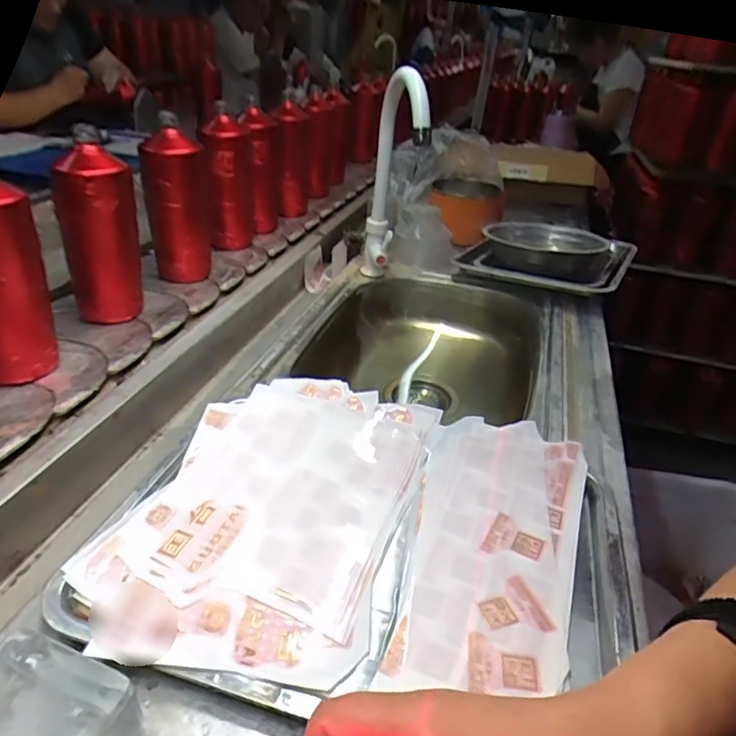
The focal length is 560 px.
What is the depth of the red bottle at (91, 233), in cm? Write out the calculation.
Opposite edges: (85, 140), (112, 324)
True size ≈ 21.7 cm
Size in the image = √((112 − 85)² + (324 − 140)²) = 186 px
Distance from the camera = focal length × true size / size in the image = 560 × 21.7 / 186 = 65.3 cm
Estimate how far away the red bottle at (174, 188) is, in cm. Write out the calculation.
Opposite edges: (167, 114), (182, 283)
True size ≈ 23.5 cm
Size in the image = √((182 − 167)² + (283 − 114)²) = 170 px
Distance from the camera = focal length × true size / size in the image = 560 × 23.5 / 170 = 77.4 cm
